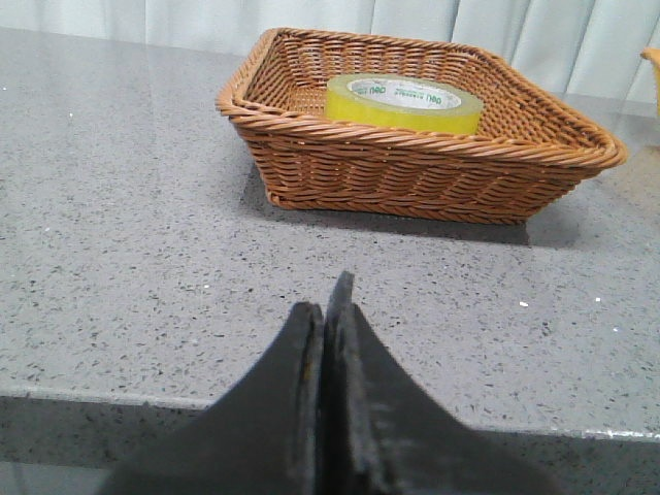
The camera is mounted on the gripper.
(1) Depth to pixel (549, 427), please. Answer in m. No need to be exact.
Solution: Around 0.19 metres.
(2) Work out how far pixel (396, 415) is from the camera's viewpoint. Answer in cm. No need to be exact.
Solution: 7 centimetres from the camera.
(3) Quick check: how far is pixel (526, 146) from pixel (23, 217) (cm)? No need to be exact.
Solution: roughly 28 centimetres
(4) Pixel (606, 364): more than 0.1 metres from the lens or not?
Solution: yes
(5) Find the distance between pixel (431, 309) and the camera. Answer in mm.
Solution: Approximately 247 millimetres.
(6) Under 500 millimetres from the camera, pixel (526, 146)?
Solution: yes
